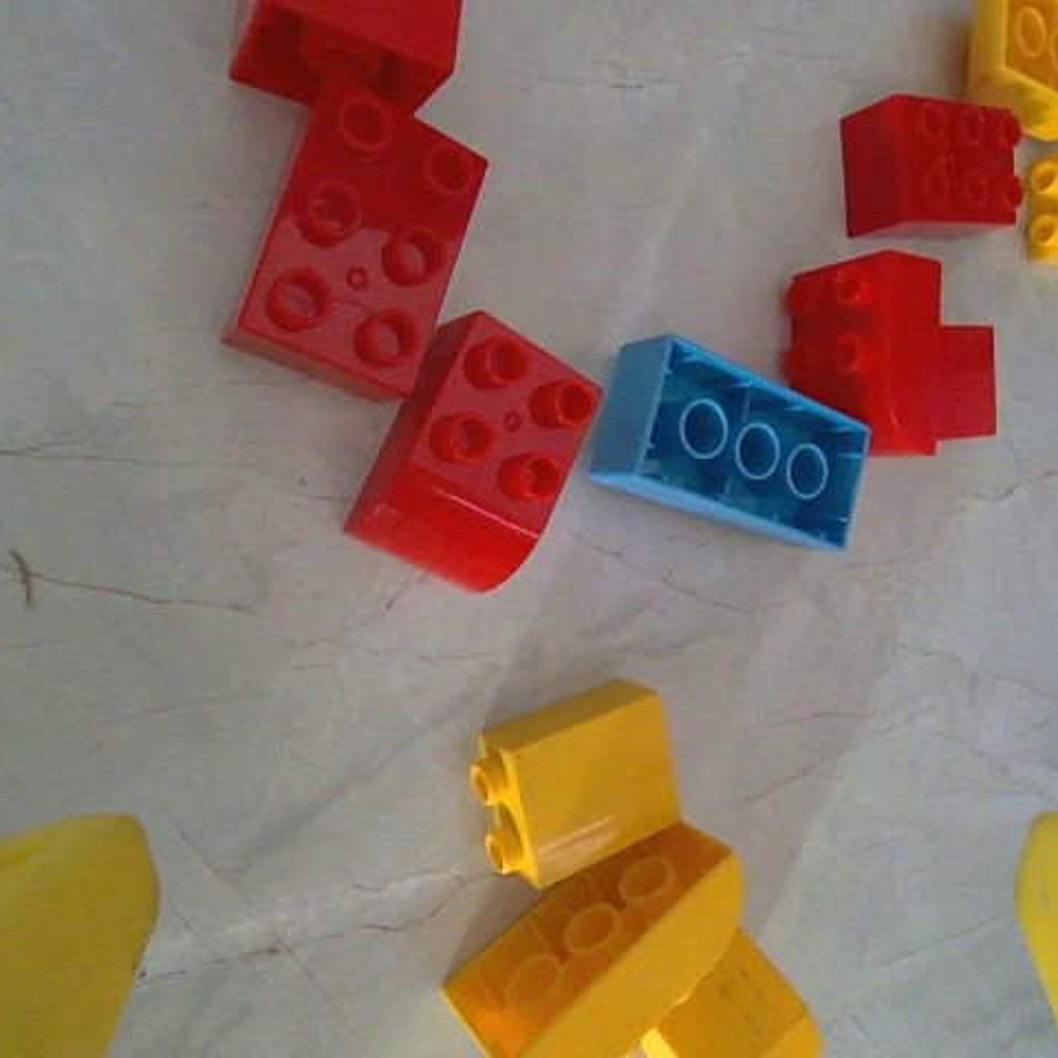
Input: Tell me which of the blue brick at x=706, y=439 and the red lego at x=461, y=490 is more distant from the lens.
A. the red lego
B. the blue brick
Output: B. the blue brick
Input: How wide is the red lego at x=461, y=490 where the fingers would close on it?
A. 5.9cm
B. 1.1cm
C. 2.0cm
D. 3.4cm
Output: D. 3.4cm
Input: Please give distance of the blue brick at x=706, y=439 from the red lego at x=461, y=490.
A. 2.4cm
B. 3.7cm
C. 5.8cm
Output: C. 5.8cm
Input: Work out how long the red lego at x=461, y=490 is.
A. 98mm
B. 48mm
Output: B. 48mm
